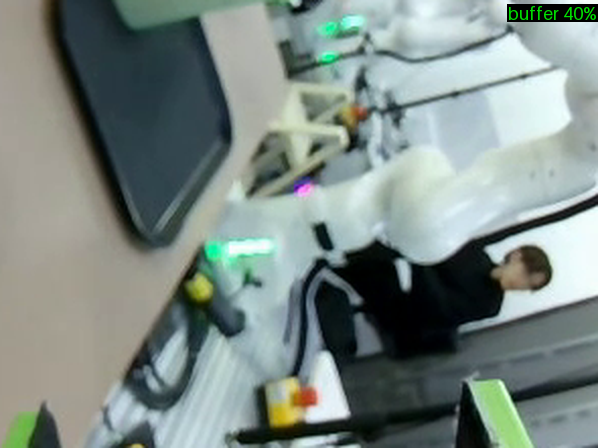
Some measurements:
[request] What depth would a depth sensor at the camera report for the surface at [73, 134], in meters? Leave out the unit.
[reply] 0.56
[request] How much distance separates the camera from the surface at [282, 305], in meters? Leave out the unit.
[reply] 1.37
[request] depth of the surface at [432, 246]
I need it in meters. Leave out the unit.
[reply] 1.12
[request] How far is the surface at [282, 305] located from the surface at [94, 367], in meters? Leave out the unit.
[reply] 0.85
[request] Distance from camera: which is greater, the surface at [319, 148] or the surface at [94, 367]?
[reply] surface at [319, 148]
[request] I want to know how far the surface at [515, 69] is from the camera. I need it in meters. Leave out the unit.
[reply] 3.24
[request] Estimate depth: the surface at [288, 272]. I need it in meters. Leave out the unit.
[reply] 1.26
